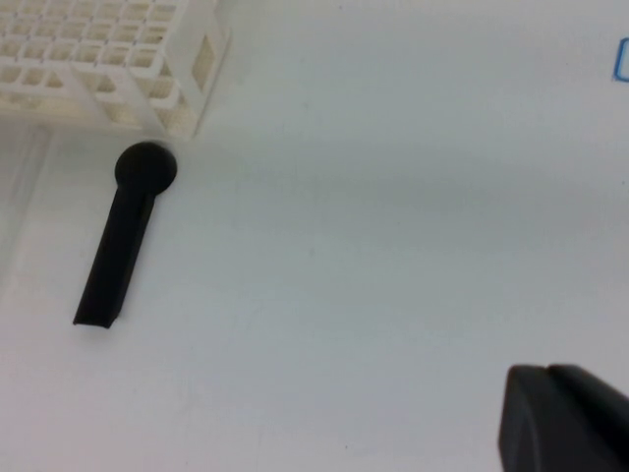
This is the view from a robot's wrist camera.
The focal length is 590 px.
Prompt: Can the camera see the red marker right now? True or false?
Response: false

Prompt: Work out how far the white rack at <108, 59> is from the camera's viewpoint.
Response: Roughly 39.6 centimeters from the viewpoint.

